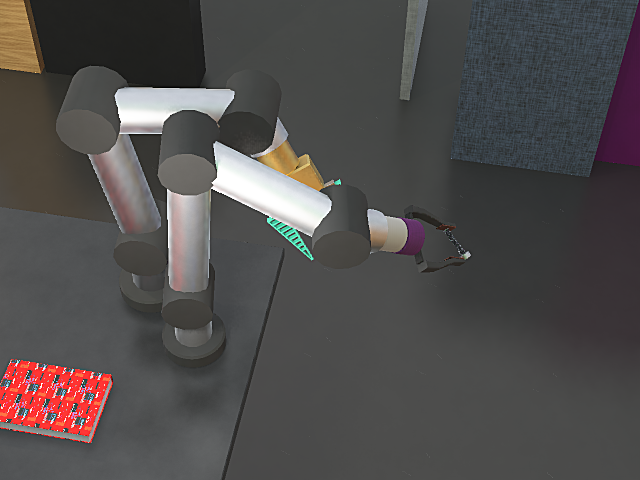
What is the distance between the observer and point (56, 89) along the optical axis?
380.1cm

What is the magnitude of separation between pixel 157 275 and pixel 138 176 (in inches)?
9.79

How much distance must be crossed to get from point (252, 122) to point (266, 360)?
4.359 ft

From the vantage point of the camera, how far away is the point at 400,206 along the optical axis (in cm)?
344.3

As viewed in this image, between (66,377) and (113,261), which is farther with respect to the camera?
(113,261)

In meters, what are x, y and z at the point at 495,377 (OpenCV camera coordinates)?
(0.493, 0.386, 3.011)

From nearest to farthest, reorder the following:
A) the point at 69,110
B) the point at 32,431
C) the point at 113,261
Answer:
the point at 69,110
the point at 32,431
the point at 113,261

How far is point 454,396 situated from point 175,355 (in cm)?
117.6

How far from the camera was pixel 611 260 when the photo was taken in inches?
130.01

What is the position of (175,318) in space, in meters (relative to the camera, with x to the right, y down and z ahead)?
(-0.259, 0.141, 1.924)

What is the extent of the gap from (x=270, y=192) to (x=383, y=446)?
1.38 m

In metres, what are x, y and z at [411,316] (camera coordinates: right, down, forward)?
(0.269, 0.225, 3.150)

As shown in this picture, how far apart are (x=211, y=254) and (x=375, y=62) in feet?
6.19

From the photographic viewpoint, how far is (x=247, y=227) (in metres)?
3.38

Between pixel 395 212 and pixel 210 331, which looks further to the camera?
pixel 395 212

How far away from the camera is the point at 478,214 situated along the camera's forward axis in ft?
11.23

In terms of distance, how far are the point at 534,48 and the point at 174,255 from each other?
173.4cm

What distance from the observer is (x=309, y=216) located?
1667 millimetres

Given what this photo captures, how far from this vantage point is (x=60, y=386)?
1.97 m

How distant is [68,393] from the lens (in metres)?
1.96

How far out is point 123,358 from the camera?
2.04 meters

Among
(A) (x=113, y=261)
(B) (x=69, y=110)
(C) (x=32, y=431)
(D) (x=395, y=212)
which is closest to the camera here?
(B) (x=69, y=110)

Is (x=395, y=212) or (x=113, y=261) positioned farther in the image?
(x=395, y=212)
